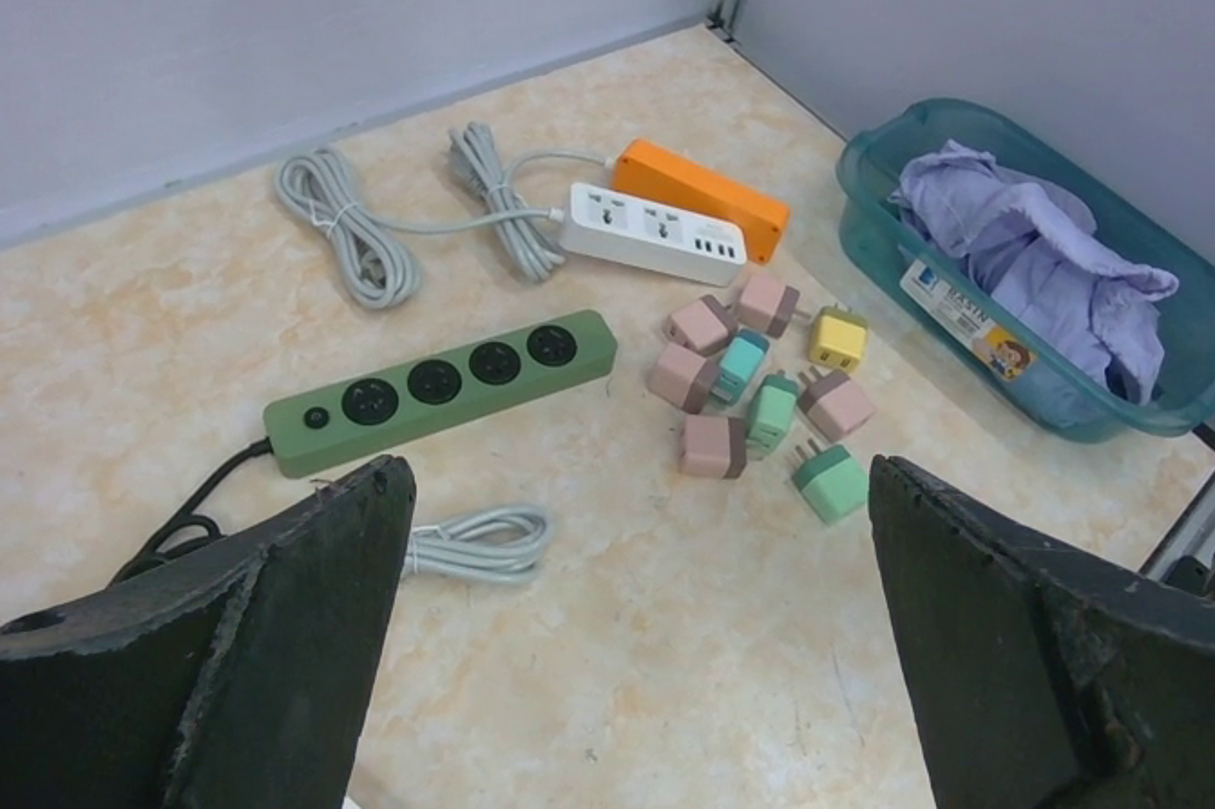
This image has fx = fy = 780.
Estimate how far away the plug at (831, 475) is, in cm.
57.3
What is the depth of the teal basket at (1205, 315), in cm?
62.8
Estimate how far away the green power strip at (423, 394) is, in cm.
53.7
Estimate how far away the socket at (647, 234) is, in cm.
67.3
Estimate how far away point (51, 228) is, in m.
0.588
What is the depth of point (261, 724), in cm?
9.1
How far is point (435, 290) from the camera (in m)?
0.624
